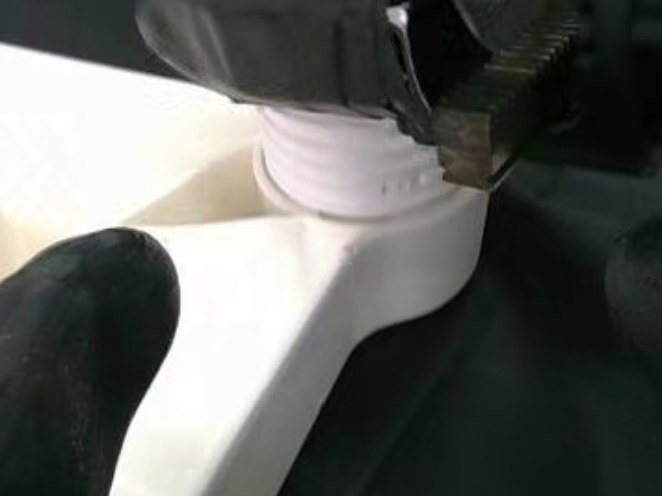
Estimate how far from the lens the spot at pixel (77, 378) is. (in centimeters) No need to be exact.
7
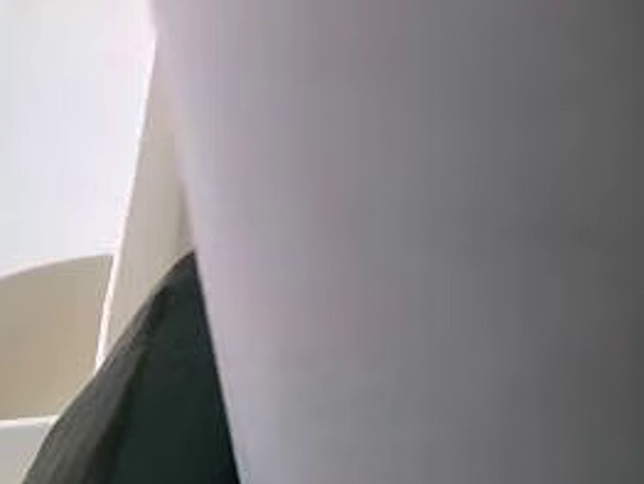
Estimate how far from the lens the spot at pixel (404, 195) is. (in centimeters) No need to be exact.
5
